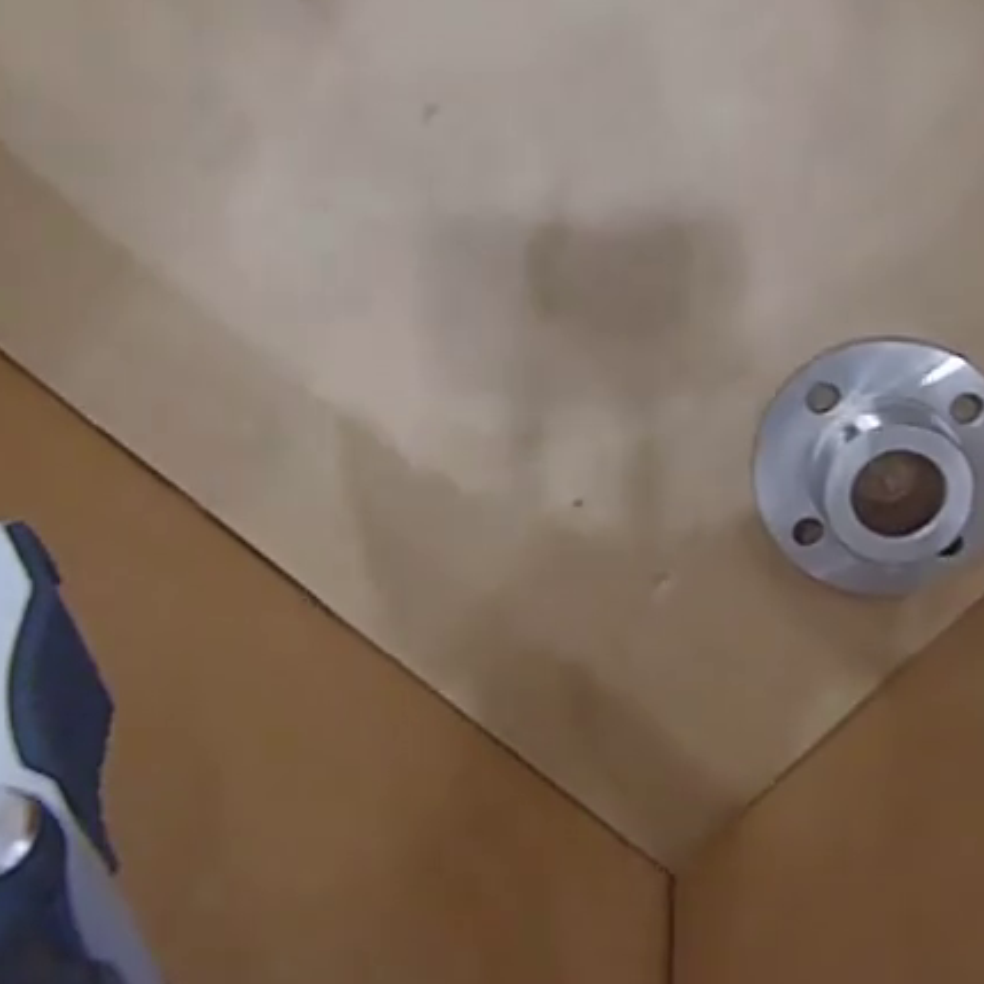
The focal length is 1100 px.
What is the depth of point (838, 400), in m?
0.236
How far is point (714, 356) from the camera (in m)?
0.238
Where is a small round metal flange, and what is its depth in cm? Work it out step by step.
Position in the image: (884, 453)
Edge pixels: (885, 340), (885, 595)
Span in pixels = 595 - 340 = 255 px
Actual span ≈ 5.7 cm
Distance from the camera = focal length × actual span / span in pixels = 1100 × 5.7 / 255 = 24.6 cm
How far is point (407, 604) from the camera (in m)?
0.261
